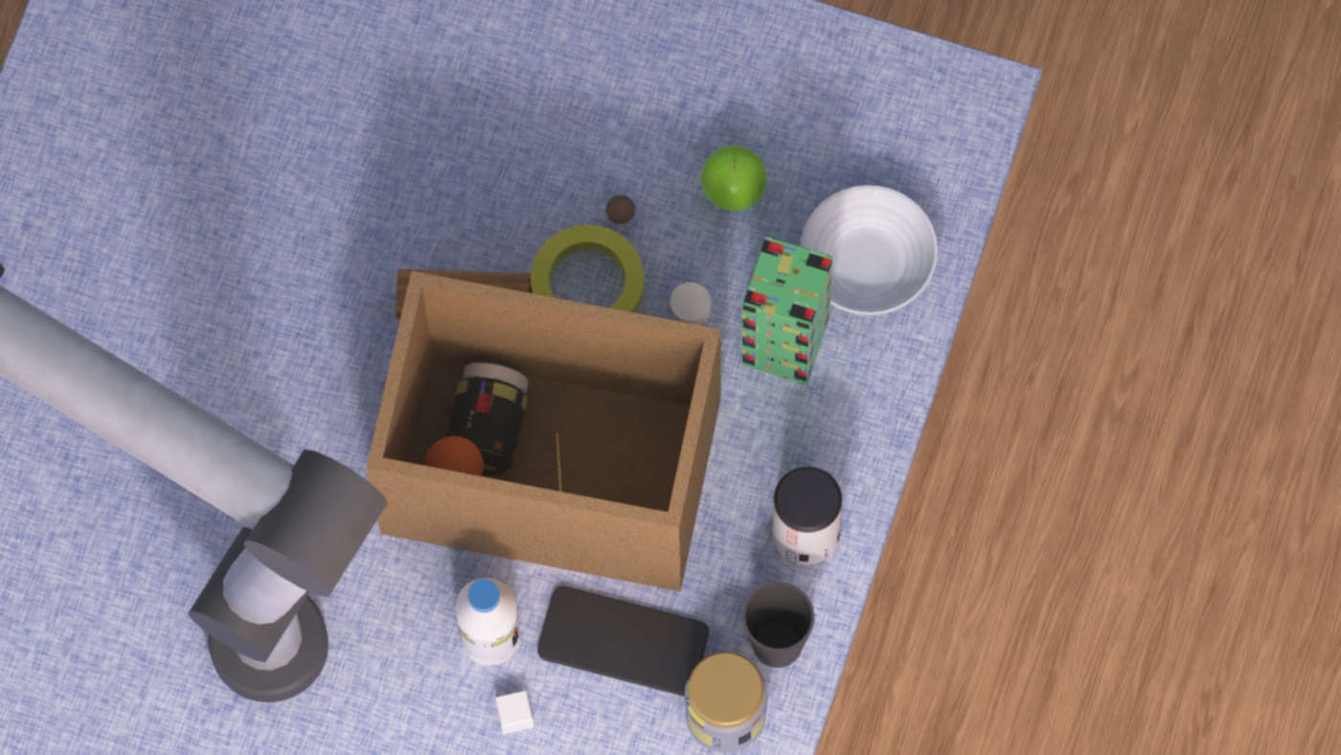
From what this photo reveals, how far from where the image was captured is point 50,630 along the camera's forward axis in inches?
204.61

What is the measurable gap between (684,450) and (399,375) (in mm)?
279

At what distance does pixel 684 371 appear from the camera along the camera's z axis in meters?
5.157

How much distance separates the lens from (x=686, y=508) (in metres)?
5.047

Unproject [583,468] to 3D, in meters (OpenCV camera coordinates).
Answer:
(-0.085, 0.089, 5.241)

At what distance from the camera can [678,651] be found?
16.984 feet

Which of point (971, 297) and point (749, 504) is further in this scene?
point (971, 297)

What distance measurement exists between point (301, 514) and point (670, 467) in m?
0.747

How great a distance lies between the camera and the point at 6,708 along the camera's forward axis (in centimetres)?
517.3

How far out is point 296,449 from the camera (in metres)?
5.252

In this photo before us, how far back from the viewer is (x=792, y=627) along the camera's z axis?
17.015 ft

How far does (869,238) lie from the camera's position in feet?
17.425

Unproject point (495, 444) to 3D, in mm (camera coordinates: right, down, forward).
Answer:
(-170, 65, 5181)

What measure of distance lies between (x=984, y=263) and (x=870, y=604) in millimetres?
439

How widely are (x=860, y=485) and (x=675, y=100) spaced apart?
44.4 cm

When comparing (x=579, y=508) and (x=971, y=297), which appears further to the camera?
(x=971, y=297)

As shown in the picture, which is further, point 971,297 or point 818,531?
point 971,297
